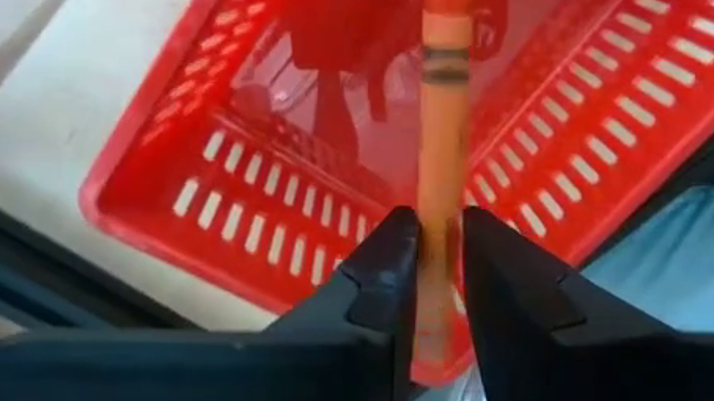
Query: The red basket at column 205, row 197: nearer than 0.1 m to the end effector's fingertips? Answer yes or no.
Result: yes
